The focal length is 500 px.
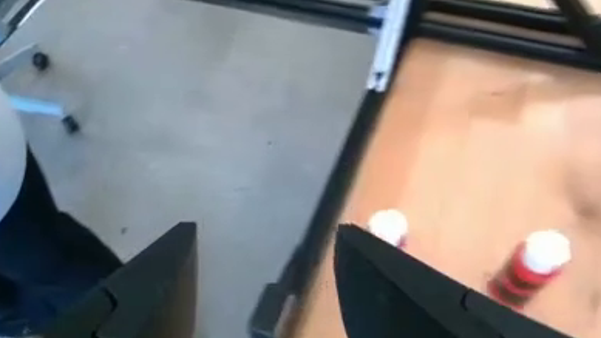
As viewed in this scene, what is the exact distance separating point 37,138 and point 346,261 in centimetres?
182.9

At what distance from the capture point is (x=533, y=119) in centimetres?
60.5

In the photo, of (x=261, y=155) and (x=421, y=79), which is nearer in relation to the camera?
(x=421, y=79)

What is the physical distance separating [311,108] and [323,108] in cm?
4.1

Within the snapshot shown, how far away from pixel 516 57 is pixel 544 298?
0.307m

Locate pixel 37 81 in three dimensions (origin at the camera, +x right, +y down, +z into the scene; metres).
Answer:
(-1.025, -0.345, 1.823)

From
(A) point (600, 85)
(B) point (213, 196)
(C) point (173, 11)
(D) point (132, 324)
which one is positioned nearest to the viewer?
(D) point (132, 324)

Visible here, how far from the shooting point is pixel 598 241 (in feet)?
1.716

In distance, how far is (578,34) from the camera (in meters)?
0.609

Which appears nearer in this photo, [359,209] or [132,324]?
[132,324]

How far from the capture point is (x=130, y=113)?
5.621ft

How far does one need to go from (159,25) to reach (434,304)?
2.076 m

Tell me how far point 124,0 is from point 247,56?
68.0 cm

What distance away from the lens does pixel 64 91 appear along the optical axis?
5.844 feet

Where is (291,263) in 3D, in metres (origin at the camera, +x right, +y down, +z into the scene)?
(-0.010, 0.087, 0.473)

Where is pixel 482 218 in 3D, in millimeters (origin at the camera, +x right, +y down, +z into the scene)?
(180, 49, 538)

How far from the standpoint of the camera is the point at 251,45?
6.170ft

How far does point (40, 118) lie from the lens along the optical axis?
1.717 meters

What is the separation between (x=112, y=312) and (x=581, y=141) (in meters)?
0.618

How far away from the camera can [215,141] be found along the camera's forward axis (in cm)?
163.9

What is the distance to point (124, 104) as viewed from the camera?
68.55 inches

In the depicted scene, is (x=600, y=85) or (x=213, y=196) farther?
(x=213, y=196)

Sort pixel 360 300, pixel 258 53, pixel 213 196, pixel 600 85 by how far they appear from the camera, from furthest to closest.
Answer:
1. pixel 258 53
2. pixel 213 196
3. pixel 600 85
4. pixel 360 300
